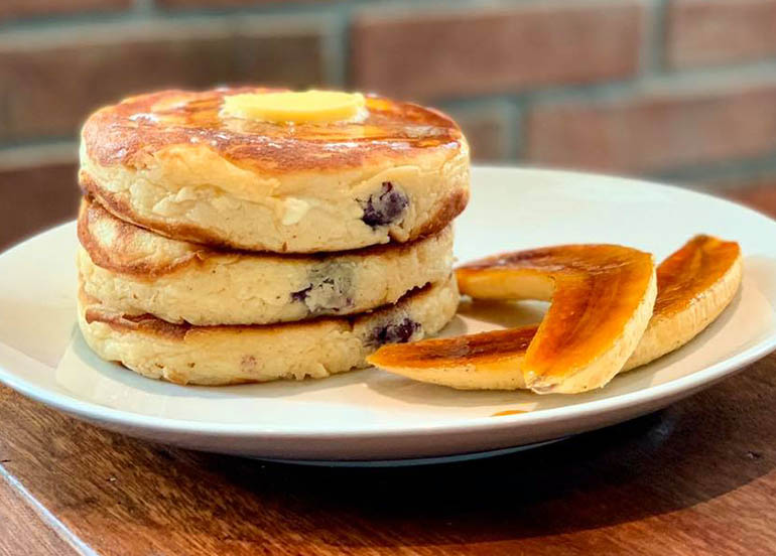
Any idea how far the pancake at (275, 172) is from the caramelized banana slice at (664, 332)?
Approximately 110 millimetres.
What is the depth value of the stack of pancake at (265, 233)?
The camera is 431 millimetres from the stack of pancake at (265, 233).
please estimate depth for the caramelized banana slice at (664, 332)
About 430 millimetres.
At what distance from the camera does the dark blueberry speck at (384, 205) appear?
It's 440 millimetres away.
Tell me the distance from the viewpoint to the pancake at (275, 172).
426 millimetres from the camera.
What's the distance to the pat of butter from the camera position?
474 millimetres from the camera.
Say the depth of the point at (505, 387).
It's roughly 420 millimetres from the lens.
